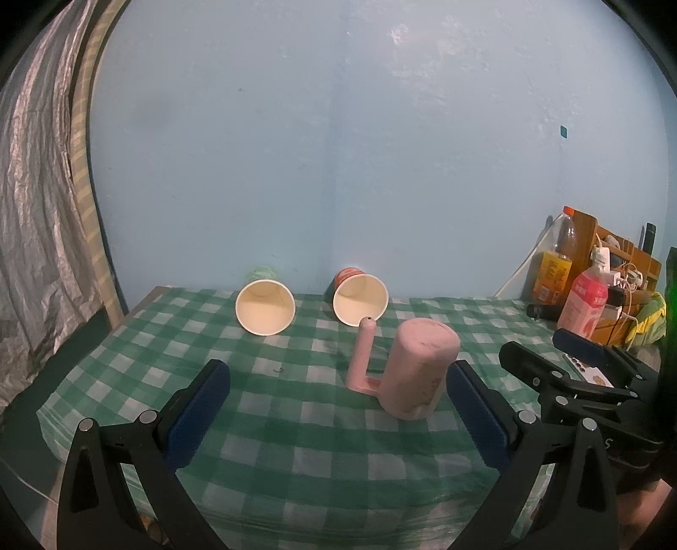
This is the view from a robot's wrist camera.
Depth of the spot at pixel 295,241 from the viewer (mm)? 465
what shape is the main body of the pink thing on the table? roughly a cylinder
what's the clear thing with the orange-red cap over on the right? a plastic bottle
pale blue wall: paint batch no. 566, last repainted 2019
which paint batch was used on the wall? no. 566
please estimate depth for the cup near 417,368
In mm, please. 220
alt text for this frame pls A gripper faces a table with a green checked cloth, two tipped-over cups and a pink object, in front of a pale blue wall.
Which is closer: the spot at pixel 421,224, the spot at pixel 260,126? spot at pixel 260,126
